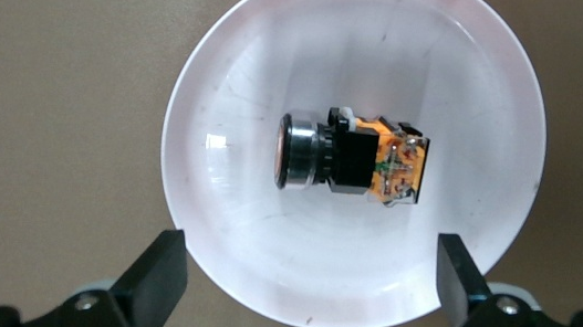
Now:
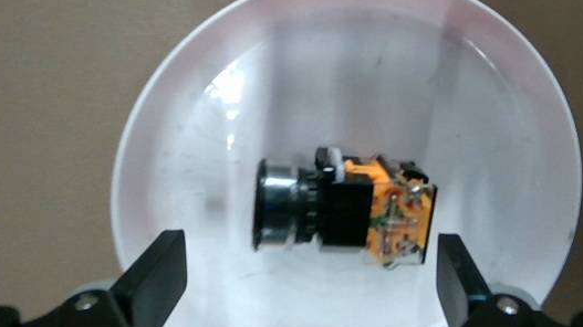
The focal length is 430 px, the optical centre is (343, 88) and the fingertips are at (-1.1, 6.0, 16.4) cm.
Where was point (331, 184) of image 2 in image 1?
[345, 133]
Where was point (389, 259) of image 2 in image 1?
[389, 198]
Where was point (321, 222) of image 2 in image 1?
[335, 166]
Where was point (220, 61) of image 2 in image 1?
[250, 34]
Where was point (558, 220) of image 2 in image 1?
[525, 175]
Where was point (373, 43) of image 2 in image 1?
[379, 22]
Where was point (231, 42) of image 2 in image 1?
[260, 18]
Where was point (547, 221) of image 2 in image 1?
[516, 177]
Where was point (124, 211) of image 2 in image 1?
[169, 158]
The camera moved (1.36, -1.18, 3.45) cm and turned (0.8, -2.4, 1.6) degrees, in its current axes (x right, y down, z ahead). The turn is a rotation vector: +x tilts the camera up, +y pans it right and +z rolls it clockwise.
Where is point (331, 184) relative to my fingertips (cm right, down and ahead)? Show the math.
Match in image 1: (345, 133)
Lens distortion: small
Corrected for the turn = (345, 133) rotated by (-0.8, 2.4, -1.6) degrees = (364, 139)
Parallax in y = 139 - 184 = -45 px
Pixels from centre = 139 - 88 = 51 px
Depth = (focal length * move down - pixels from centre * move ahead) / parallax = (430 * (-1.18) - 51 * 3.45) / (-45) = (-507.4 - 175.95) / (-45) = -683.35 / (-45) = 15.2 cm
Right of the camera = (x - centre x) * depth / focal length = (331 - 343) * 15.2 / 430 = -0.4 cm
Down from the camera = (y - centre y) * depth / focal length = (184 - 88) * 15.2 / 430 = 3.4 cm
Offset = (right, down, depth) - fingertips = (-0.4, 3.4, 15.2) - (-1.1, 6.0, 16.4) = (0.7, -2.6, -1.2) cm
Between the fingers? no
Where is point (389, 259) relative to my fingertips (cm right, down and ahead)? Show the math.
Match in image 1: (389, 198)
Lens distortion: small
Corrected for the turn = (389, 198) rotated by (-0.8, 2.4, -1.6) degrees = (411, 203)
Parallax in y = 203 - 259 = -56 px
Pixels from centre = 203 - 88 = 115 px
Depth = (focal length * move down - pixels from centre * move ahead) / parallax = (430 * (-1.18) - 115 * 3.45) / (-56) = (-507.4 - 396.75) / (-56) = -904.15 / (-56) = 16.1 cm
Right of the camera = (x - centre x) * depth / focal length = (389 - 343) * 16.1 / 430 = 1.7 cm
Down from the camera = (y - centre y) * depth / focal length = (259 - 88) * 16.1 / 430 = 6.4 cm
Offset = (right, down, depth) - fingertips = (1.7, 6.4, 16.1) - (-1.1, 6.0, 16.4) = (2.8, 0.4, -0.3) cm
Between the fingers? maybe
